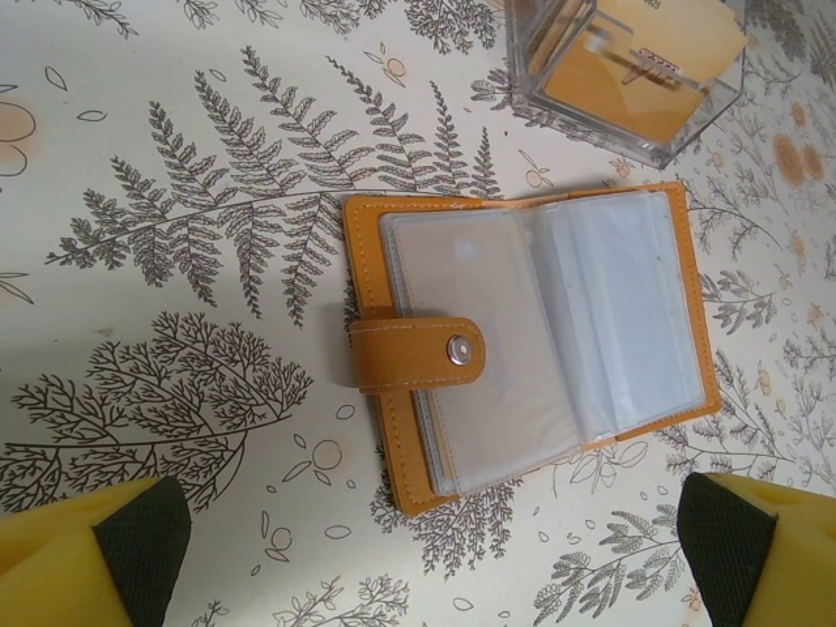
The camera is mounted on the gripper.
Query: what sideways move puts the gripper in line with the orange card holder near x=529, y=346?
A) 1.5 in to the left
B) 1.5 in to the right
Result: B
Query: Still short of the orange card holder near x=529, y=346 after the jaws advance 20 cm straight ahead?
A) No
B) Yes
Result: A
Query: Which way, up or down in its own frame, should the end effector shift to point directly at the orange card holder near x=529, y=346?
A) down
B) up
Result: A
